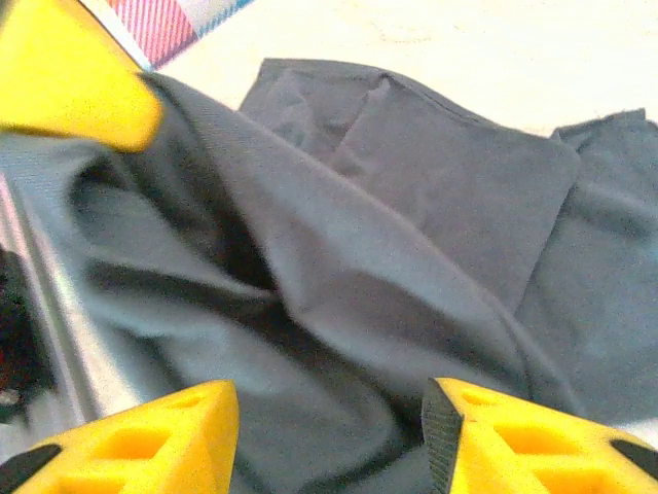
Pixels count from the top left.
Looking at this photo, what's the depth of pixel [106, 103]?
Roughly 10.0 centimeters.
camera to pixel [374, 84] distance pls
Roughly 39.9 centimeters.
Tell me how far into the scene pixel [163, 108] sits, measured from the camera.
Roughly 11.0 centimeters.
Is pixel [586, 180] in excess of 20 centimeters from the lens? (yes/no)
Yes.
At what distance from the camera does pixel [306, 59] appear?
Roughly 46.6 centimeters.
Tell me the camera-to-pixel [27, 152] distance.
Roughly 8.9 centimeters.
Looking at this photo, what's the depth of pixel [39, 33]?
Roughly 8.9 centimeters.
